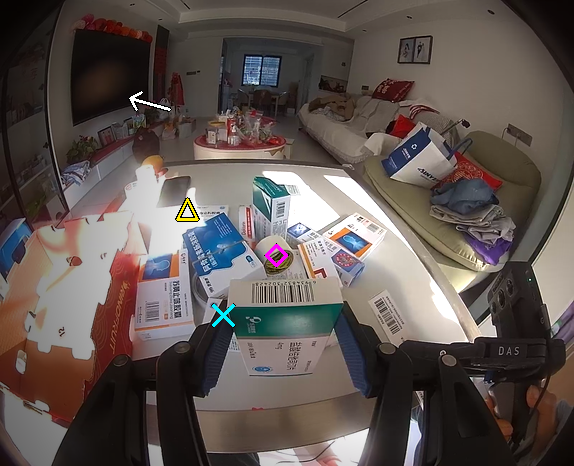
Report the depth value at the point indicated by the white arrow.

I'd estimate 195.7 centimeters.

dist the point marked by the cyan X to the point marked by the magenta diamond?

It comes to 19.8 centimeters.

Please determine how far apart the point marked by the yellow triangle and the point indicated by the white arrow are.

It comes to 315.3 centimeters.

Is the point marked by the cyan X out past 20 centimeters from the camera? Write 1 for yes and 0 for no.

0

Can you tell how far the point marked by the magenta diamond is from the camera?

That's 29.7 centimeters.

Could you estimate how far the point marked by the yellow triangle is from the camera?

Somewhere near 43.5 centimeters.

